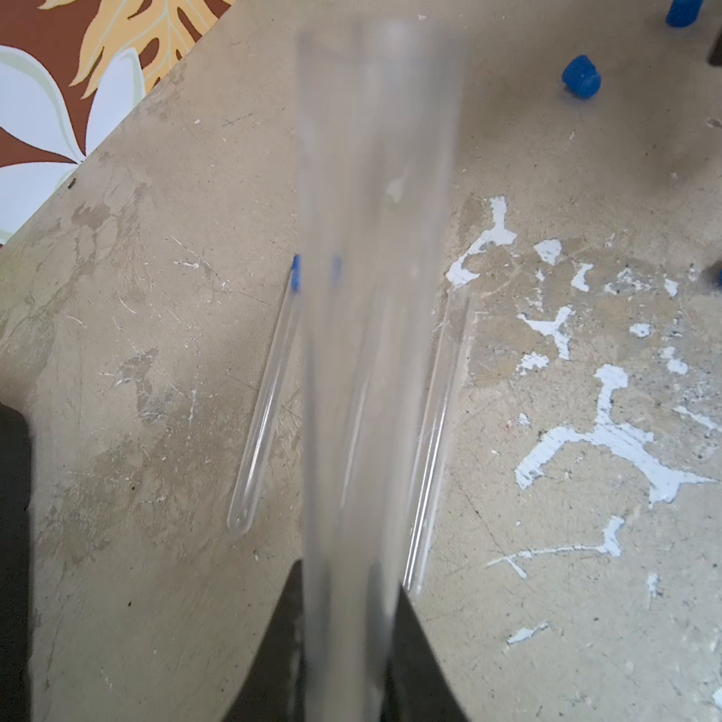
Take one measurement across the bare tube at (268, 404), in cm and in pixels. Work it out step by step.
True span ≈ 14.5 cm
Edges: (236, 533), (298, 288)
Span in pixels = √((298 − 236)² + (533 − 288)²) = 253 px
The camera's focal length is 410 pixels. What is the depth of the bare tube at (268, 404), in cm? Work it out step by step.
Depth = focal length × true span / span in pixels = 410 × 14.5 / 253 = 23.5 cm
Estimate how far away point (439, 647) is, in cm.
17.9
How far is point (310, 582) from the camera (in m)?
0.083
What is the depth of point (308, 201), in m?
0.285
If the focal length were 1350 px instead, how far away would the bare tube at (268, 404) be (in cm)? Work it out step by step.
Depth = focal length × true span / span in pixels = 1350 × 14.5 / 253 = 77.4 cm
